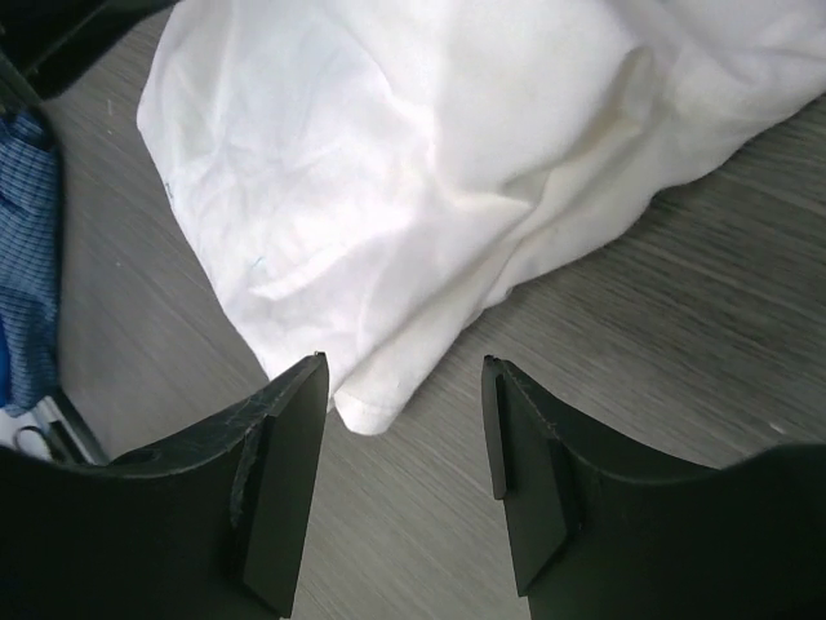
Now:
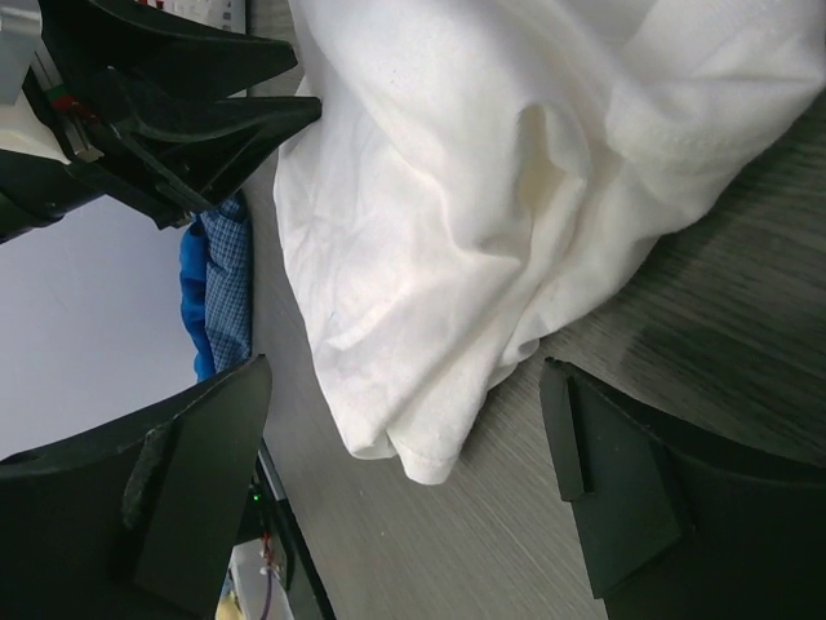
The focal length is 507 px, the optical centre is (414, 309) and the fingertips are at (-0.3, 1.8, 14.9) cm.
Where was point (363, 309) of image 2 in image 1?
[308, 254]
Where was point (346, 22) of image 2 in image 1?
out of view
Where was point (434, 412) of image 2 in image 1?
[399, 358]
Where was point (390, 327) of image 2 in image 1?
[351, 272]
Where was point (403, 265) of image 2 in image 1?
[373, 206]
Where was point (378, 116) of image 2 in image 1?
[369, 36]
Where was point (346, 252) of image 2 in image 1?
[287, 189]
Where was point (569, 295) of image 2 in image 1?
[570, 239]
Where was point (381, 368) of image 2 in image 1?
[346, 316]
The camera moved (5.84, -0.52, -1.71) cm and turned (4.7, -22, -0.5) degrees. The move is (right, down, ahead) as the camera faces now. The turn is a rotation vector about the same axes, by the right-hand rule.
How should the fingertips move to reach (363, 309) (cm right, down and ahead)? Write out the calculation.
Same point in image 1: (308, 254)
Lens distortion: small
Corrected for the turn = (308, 254) rotated by (-4.7, 22, 0.5) degrees = (506, 296)
Disparity in x = 506 - 363 = 143 px
Pixels from centre = 506 - 414 = 92 px
Depth = (focal length · move right - pixels from centre · move ahead) / disparity = (507 · 5.84 - 92 · (-1.71)) / 143 = (2960.88 - (-157.32)) / 143 = 3118.2 / 143 = 21.8 cm
Right of the camera = (x - centre x) · depth / focal length = (363 - 414) · 21.8 / 507 = -2.2 cm
Down from the camera = (y - centre y) · depth / focal length = (309 - 309) · 21.8 / 507 = 0.0 cm
Offset = (right, down, depth) - fingertips = (-2.2, 0.0, 21.8) - (-0.3, 1.8, 14.9) = (-1.9, -1.8, 6.9) cm
Between the fingers? no
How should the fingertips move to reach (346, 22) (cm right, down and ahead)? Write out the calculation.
Same point in image 1: out of view, so can't triangulate
Depth by eye ≈ 15.9 cm
Right of the camera = (x - centre x) · depth / focal length = (346 - 414) · 15.9 / 507 = -2.1 cm
Down from the camera = (y - centre y) · depth / focal length = (22 - 309) · 15.9 / 507 = -9.0 cm
Offset = (right, down, depth) - fingertips = (-2.1, -9.0, 15.9) - (-0.3, 1.8, 14.9) = (-1.8, -10.8, 1.0) cm
Between the fingers? no
